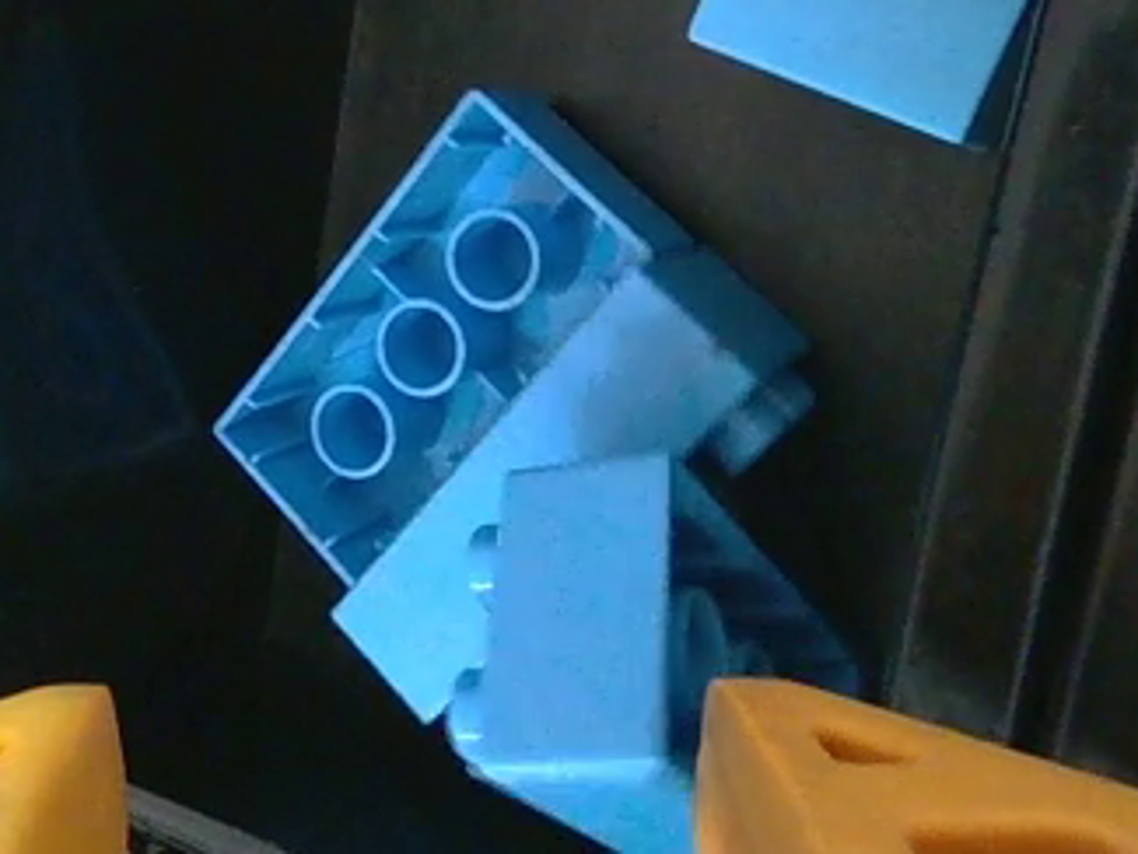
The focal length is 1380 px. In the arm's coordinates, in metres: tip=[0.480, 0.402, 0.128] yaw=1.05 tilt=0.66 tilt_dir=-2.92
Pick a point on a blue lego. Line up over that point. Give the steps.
Blue lego: at (628, 596)
Where the gripper would land: (623, 605)
Offset right in the image ≈ 0.000 m
Offset up in the image ≈ 0.000 m
Image right, in the arm's axes = (cos(yaw), sin(yaw)) = (cos(1.05), sin(1.05)) = (0.498, 0.867)
Image up, in the arm's axes = (-sin(yaw), cos(yaw)) = (-0.867, 0.498)
Move = offset right × image right + offset up × image up = 0.000 × (0.498, 0.867) + 0.000 × (-0.867, 0.498) = (0.000, 0.000) m
New position = tip + move = (0.480, 0.402) + (0.000, 0.000) = (0.480, 0.402) m
Distance to move = √(0.000² + 0.000²) = 0.000 m
Lined up already (within 0.02 m)? 0.000 < 0.02, so yes
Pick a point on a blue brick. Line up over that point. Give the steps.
Blue brick: at (512, 229)
Where the gripper would land: (623, 605)
Offset right in the image ≈ -0.026 m
Offset up in the image ≈ 0.037 m
Image right, in the arm's axes = (cos(yaw), sin(yaw)) = (cos(1.05), sin(1.05)) = (0.498, 0.867)
Image up, in the arm's axes = (-sin(yaw), cos(yaw)) = (-0.867, 0.498)
Move = offset right × image right + offset up × image up = -0.026 × (0.498, 0.867) + 0.037 × (-0.867, 0.498) = (-0.045, -0.004) m
New position = tip + move = (0.480, 0.402) + (-0.045, -0.004) = (0.435, 0.398) m
Distance to move = √((-0.045)² + (-0.004)²) = 0.045 m
Lined up already (within 0.02 m)? 0.045 ≥ 0.02, so no
